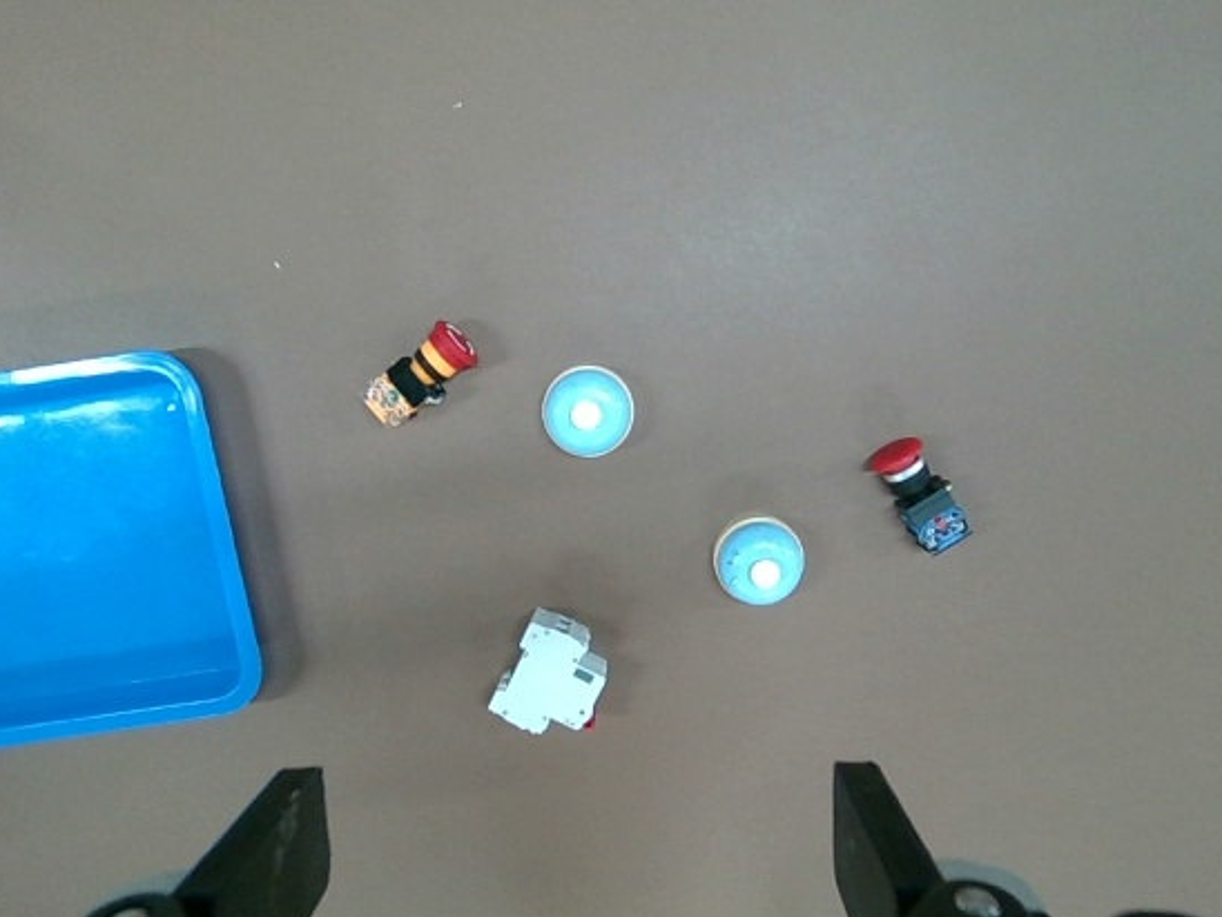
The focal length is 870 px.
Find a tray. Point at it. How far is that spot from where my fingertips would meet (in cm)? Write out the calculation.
Where the fingertips would meet: at (579, 782), depth ≈ 16.4 cm
Tray: at (83, 607), depth ≈ 63.4 cm
Ahead = object depth - fingertip depth = 63.4 - 16.4 = 47.0 cm
Right of the fingertips ≈ -39.9 cm
Down from the fingertips ≈ 4.4 cm
Total distance = √(ahead² + right² + down²) = √(47.0² + (-39.9)² + 4.4²) = 61.8 cm
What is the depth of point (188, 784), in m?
0.66
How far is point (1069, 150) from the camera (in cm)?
57.8
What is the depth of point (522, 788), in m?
0.66
